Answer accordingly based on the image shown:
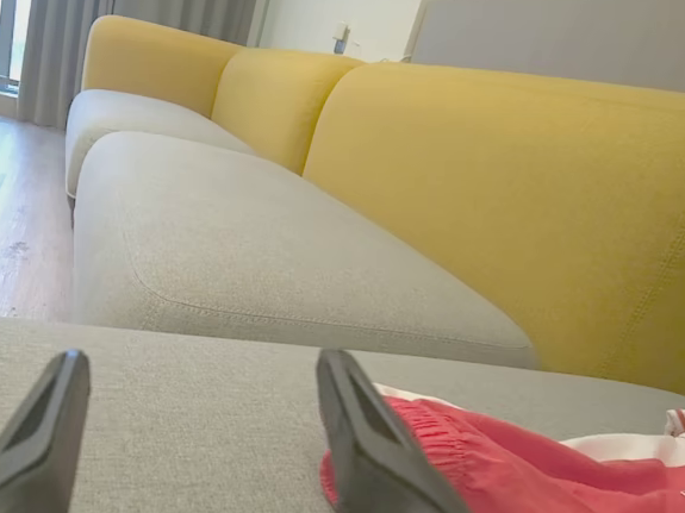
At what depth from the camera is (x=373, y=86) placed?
149.8cm

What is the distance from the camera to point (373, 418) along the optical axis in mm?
91

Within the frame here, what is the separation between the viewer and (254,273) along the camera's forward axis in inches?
26.24

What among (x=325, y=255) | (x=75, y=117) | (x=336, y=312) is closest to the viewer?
(x=336, y=312)

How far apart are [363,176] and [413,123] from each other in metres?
0.19

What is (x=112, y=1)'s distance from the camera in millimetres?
3207

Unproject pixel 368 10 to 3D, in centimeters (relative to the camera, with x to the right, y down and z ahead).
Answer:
(7.7, -87.1, 224.2)

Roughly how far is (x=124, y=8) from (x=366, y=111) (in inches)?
95.16

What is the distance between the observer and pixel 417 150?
1255mm

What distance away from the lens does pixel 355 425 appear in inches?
3.39

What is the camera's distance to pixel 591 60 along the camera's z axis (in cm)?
134.3

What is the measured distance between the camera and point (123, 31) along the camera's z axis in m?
2.55

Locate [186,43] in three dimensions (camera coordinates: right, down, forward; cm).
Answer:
(-69.9, -96.4, 264.1)

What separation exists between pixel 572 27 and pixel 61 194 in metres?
1.60

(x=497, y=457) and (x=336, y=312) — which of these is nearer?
(x=497, y=457)

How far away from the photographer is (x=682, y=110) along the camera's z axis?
842 millimetres

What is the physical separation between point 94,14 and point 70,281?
2.46 m

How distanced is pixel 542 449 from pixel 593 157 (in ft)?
2.15

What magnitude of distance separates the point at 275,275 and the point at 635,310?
0.45 m

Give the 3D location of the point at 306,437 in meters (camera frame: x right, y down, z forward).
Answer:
(-0.019, 0.101, 0.322)

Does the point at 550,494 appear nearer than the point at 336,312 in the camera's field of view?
Yes

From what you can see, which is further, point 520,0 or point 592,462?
point 520,0

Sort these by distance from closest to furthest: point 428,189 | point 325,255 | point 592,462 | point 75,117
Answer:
point 592,462 → point 325,255 → point 428,189 → point 75,117
